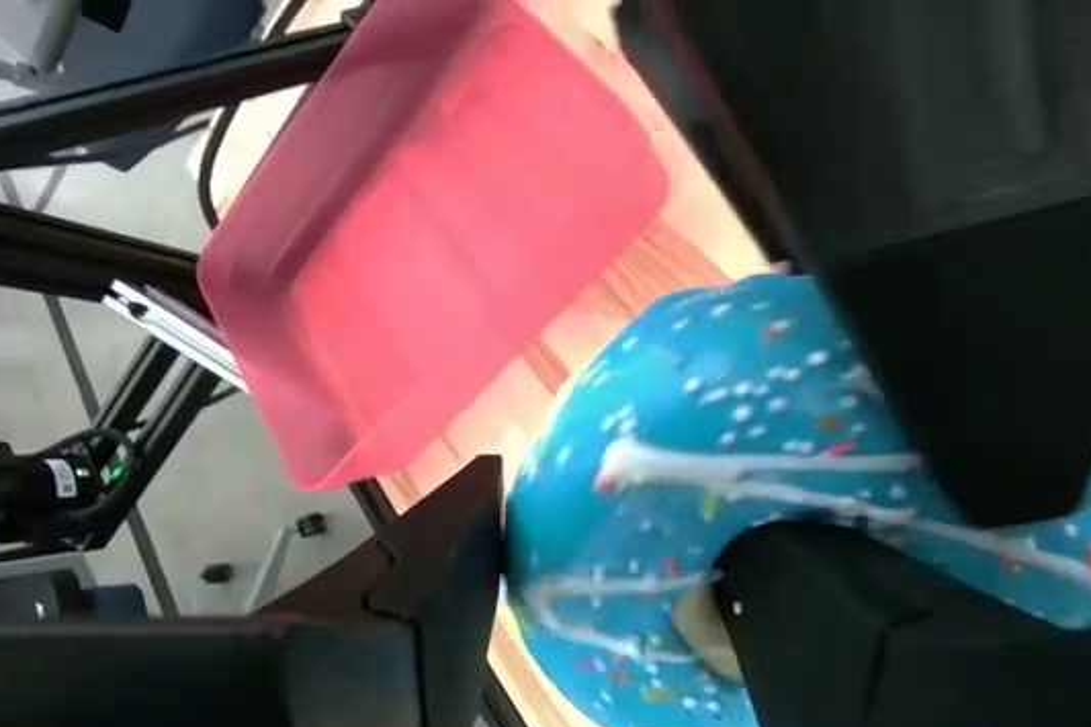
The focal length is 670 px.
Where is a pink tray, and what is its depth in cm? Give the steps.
Pixel: (455, 187)
Opposite edges: (248, 379), (570, 56)
Span in the image = √((570 − 248)² + (379 − 56)²) = 456 px
Physical span ≈ 26.0 cm
Depth = focal length × physical span / span in the image = 670 × 26.0 / 456 = 38.2 cm
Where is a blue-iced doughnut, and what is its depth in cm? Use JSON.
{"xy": [725, 431], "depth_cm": 7.7}
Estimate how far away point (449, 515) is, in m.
0.083
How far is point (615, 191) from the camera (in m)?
0.337
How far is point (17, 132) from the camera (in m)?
0.309
